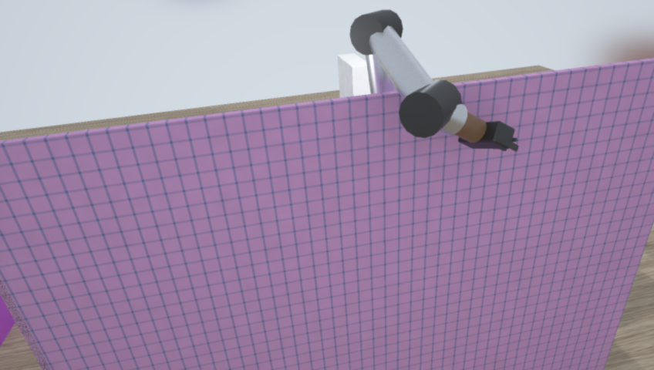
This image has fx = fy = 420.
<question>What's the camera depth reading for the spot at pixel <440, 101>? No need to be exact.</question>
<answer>about 848 millimetres</answer>
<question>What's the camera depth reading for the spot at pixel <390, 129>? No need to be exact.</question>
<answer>about 1048 millimetres</answer>
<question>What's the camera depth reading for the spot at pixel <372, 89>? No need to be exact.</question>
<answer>about 1138 millimetres</answer>
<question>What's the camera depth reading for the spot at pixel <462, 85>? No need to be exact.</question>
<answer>about 1034 millimetres</answer>
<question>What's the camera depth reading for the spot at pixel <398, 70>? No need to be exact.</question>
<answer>about 957 millimetres</answer>
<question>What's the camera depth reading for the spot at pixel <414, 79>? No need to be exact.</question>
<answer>about 920 millimetres</answer>
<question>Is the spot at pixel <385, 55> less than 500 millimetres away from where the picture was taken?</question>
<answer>no</answer>
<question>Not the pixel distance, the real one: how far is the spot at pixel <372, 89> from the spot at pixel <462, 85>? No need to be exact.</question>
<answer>about 233 millimetres</answer>
